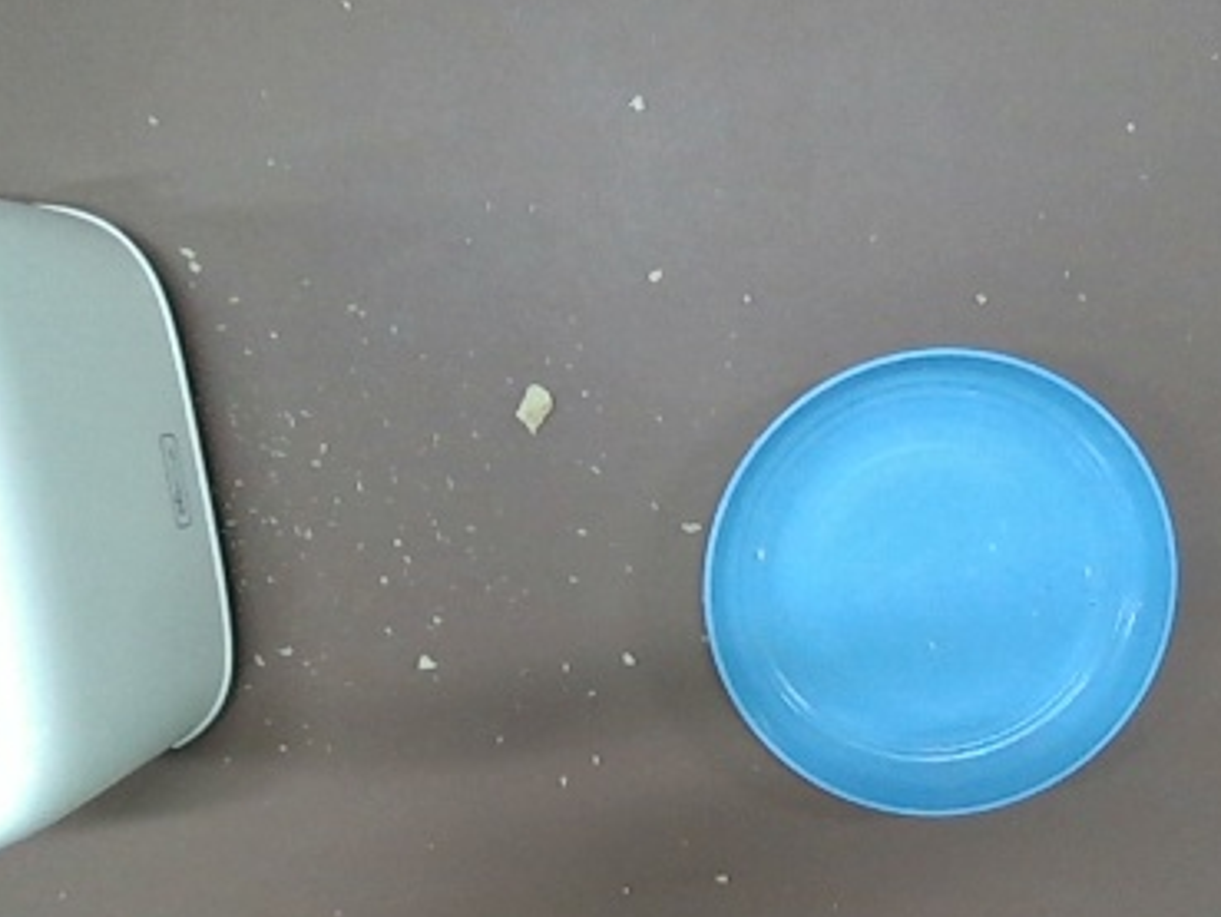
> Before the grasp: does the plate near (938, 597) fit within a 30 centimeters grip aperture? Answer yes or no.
yes
